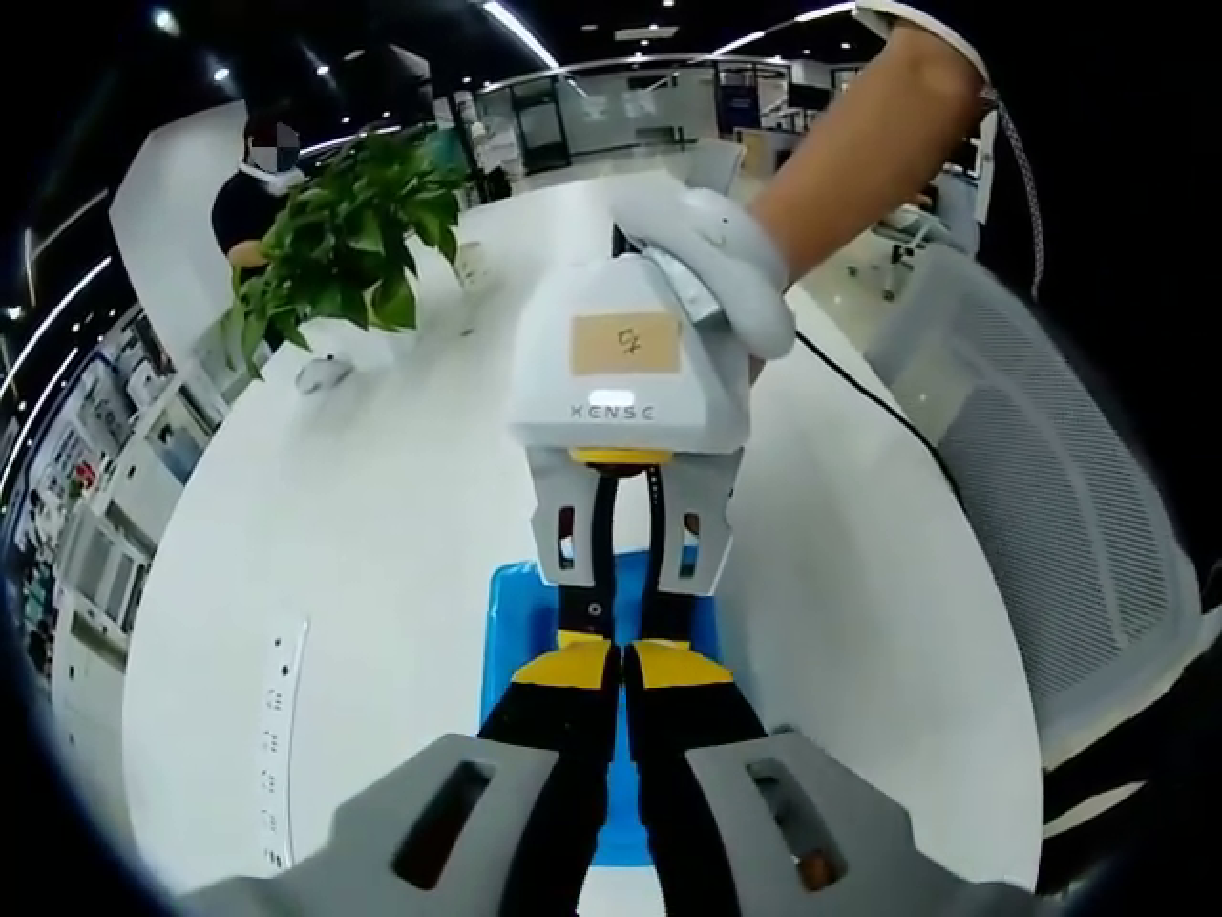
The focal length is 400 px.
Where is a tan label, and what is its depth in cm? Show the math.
Pixel: (634, 342)
Opposite edges: (571, 344), (678, 344)
Apparent span = 678 - 571 = 107 px
Actual span ≈ 2.5 cm
Distance from the camera = focal length · actual span / apparent span = 400 · 2.5 / 107 = 9.3 cm
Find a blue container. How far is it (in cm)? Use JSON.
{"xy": [524, 606], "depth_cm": 23.4}
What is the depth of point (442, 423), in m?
0.406
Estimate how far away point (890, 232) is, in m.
1.574
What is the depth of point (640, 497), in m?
0.308
